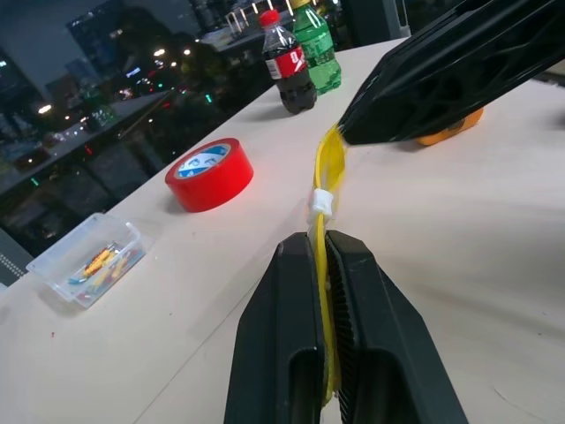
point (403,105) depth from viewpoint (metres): 0.095
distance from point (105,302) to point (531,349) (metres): 0.355
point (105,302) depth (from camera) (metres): 0.353
